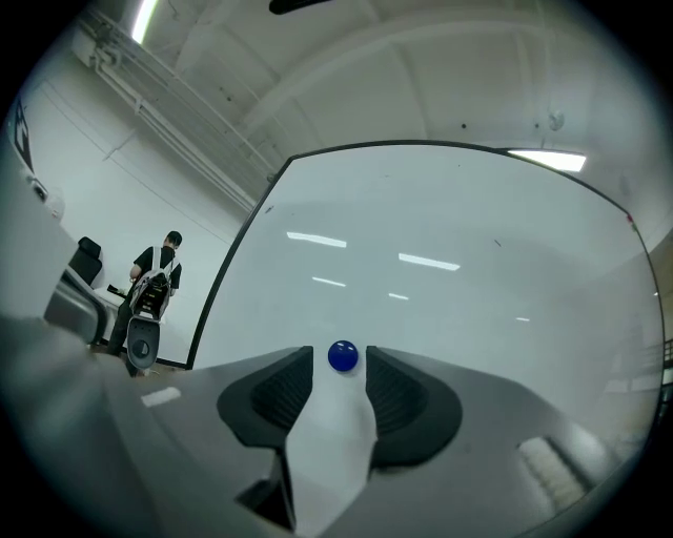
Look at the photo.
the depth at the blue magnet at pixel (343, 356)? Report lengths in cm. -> Roughly 13.9 centimetres.
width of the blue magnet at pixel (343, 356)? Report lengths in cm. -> Roughly 2.8 centimetres.
